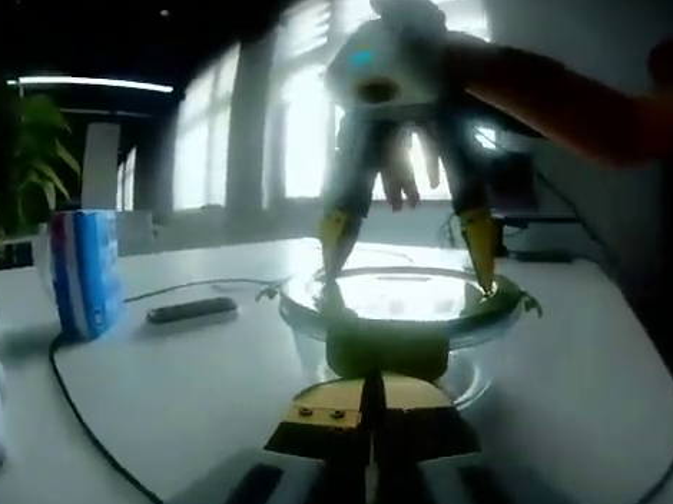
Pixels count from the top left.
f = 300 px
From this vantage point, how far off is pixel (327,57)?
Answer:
75.9 in
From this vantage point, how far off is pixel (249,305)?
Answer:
15.6 in
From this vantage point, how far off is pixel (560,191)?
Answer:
36.5 in
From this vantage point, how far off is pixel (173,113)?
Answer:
148.3 in
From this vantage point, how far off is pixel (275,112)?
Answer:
91.5 in
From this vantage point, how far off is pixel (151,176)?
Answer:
168.5 in
